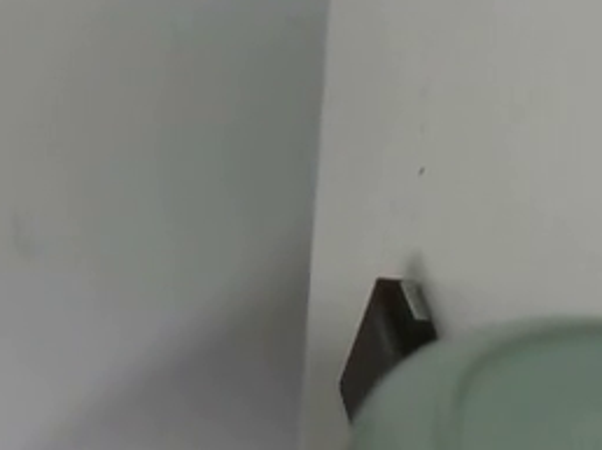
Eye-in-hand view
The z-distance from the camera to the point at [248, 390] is 1271 mm.
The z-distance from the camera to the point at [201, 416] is 1257 mm.
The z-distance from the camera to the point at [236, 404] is 1267 mm.
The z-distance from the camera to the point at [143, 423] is 1240 mm.
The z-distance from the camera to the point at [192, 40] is 1271 mm.
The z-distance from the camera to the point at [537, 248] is 825 mm.
